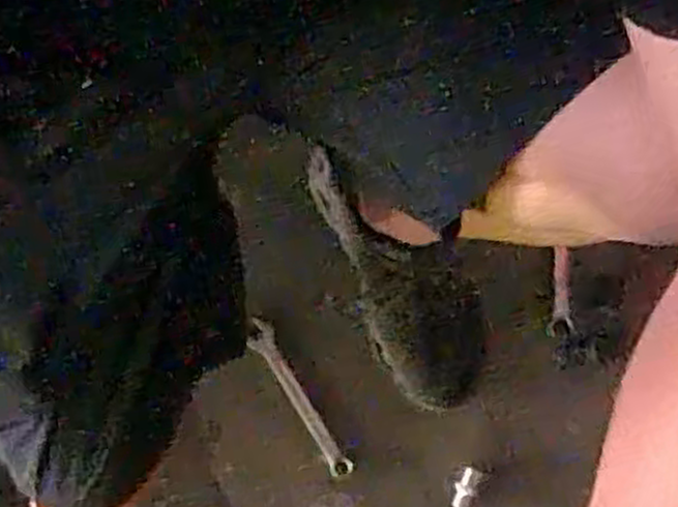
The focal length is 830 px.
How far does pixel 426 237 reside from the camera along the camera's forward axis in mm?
670

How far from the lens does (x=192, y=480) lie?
0.74 metres

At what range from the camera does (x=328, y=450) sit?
0.74 m

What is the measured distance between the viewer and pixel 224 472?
0.75 m

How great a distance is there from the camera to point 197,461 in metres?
0.74

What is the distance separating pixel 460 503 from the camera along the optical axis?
736 millimetres

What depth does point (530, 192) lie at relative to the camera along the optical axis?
41.2 cm

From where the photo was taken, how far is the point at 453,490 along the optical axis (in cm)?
74.3
